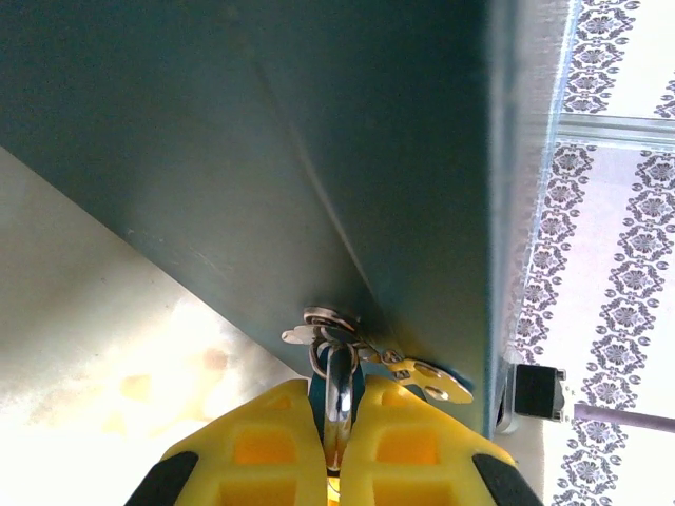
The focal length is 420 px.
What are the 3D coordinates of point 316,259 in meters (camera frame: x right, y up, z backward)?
(-0.002, -0.001, -0.065)

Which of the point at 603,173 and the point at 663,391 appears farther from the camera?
the point at 603,173

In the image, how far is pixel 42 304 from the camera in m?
0.082

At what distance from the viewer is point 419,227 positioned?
4.9cm

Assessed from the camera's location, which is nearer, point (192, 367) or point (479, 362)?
point (479, 362)

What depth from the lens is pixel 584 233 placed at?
2.237 feet

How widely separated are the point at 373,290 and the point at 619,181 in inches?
30.75

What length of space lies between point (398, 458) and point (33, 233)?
0.079 m

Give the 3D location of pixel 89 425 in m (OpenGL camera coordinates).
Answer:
(-0.058, -0.040, -0.098)

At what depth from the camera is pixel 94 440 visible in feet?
0.329

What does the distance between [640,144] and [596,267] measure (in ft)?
0.708

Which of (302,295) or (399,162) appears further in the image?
(302,295)

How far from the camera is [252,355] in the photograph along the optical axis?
150 millimetres

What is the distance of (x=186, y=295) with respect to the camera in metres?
0.116

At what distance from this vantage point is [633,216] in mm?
659

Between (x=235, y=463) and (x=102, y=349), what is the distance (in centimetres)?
5.4

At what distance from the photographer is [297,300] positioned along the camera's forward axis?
84 millimetres

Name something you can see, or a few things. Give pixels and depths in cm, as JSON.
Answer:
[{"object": "tiny padlock", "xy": [338, 395], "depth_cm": 7.7}, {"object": "box wall", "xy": [317, 158], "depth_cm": 4.5}, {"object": "key", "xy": [427, 375], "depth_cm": 9.1}]
